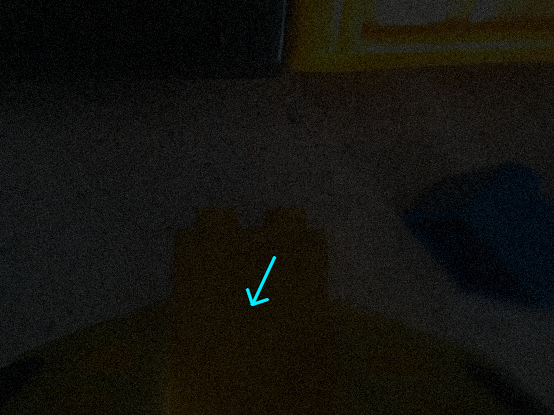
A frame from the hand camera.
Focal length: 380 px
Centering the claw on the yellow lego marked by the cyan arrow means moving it 0.0 cm to the right and 1.5 cm up.
